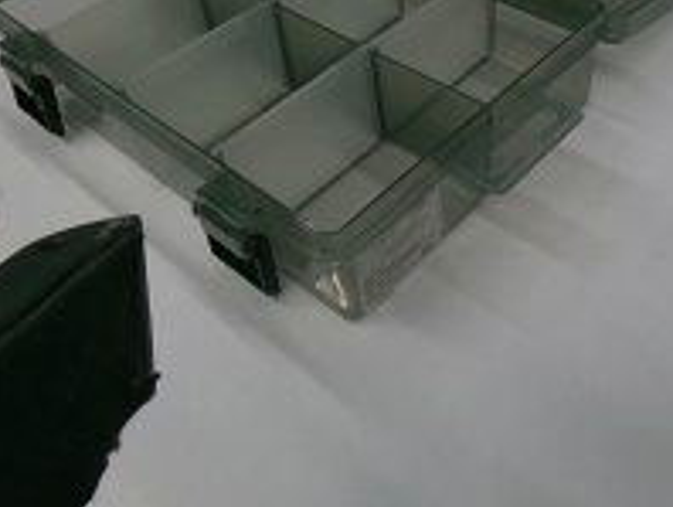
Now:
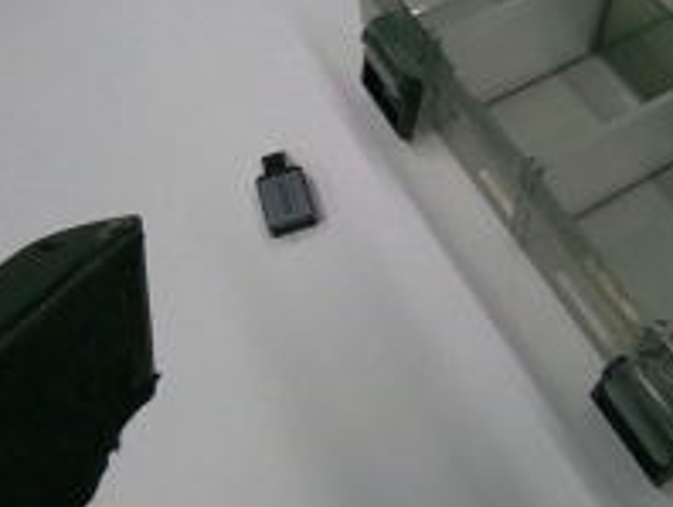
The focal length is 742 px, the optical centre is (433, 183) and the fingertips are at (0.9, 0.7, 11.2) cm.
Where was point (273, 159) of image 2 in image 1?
out of view
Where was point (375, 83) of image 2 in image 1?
[24, 99]
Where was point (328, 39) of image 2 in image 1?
out of view
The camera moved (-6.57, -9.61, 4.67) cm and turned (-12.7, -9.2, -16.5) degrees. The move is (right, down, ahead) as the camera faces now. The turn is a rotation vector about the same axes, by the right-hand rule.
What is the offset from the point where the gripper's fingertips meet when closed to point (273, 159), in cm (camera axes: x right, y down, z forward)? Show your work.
Match in image 1: out of view, so can't triangulate
Estimated depth ~ 22.1 cm
Right of the camera = (x - centre x) * depth / focal length = (273 - 433) * 22.1 / 742 = -4.8 cm
Down from the camera = (y - centre y) * depth / focal length = (159 - 183) * 22.1 / 742 = -0.7 cm
Offset = (right, down, depth) - fingertips = (-4.8, -0.7, 22.1) - (0.9, 0.7, 11.2) = (-5.7, -1.4, 10.9) cm
Would the fingertips close on that exact spot? no
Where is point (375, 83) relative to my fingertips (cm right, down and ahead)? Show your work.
Match in image 1: (24, 99)
Lens distortion: small
Without the rotation = (24, 99) rotated by (12.7, 9.2, 16.5) degrees = (209, -159)
Parallax in y = -159 - 83 = -242 px
Pixels from centre = -159 - 183 = -342 px
Depth = (focal length * move down - pixels from centre * move ahead) / parallax = (742 * (-9.61) - (-342) * 4.67) / (-242) = (-7130.62 - (-1597.14)) / (-242) = -5533.48 / (-242) = 22.9 cm
Right of the camera = (x - centre x) * depth / focal length = (375 - 433) * 22.9 / 742 = -1.8 cm
Down from the camera = (y - centre y) * depth / focal length = (83 - 183) * 22.9 / 742 = -3.1 cm
Offset = (right, down, depth) - fingertips = (-1.8, -3.1, 22.9) - (0.9, 0.7, 11.2) = (-2.7, -3.8, 11.7) cm
Would the fingertips close on that exact spot? no
